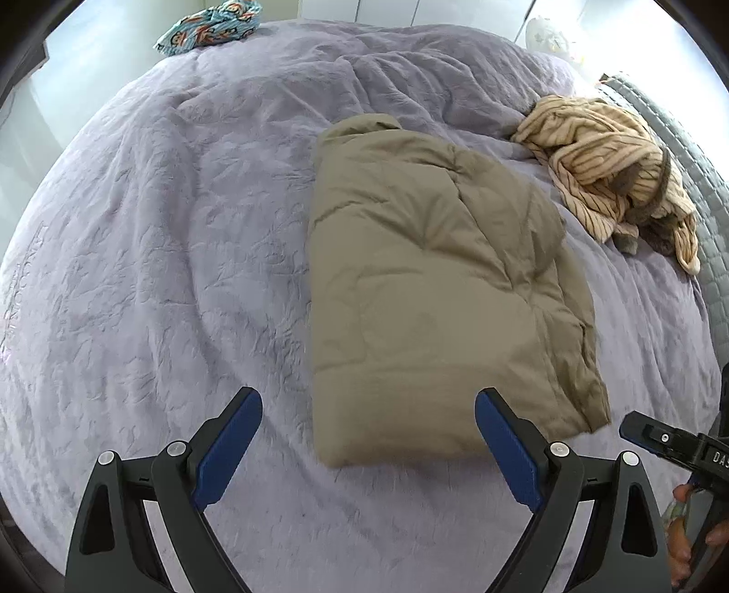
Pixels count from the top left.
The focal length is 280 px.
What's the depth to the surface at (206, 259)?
30.1 centimetres.
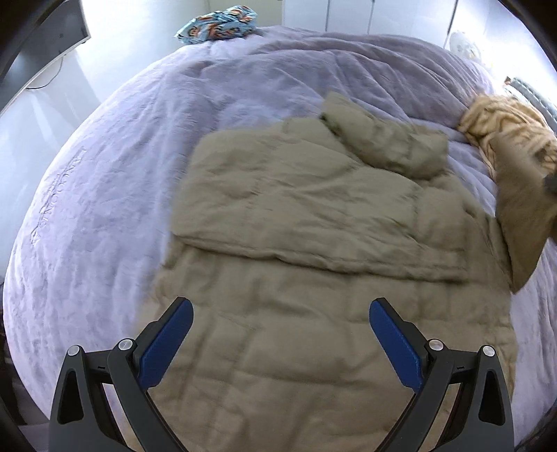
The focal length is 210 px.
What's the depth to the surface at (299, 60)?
38.8 centimetres.
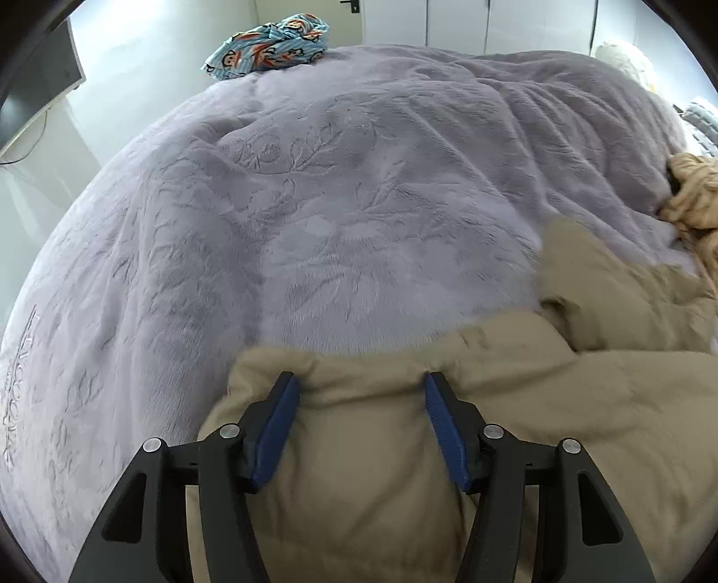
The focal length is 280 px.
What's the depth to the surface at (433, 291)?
19.5 centimetres.
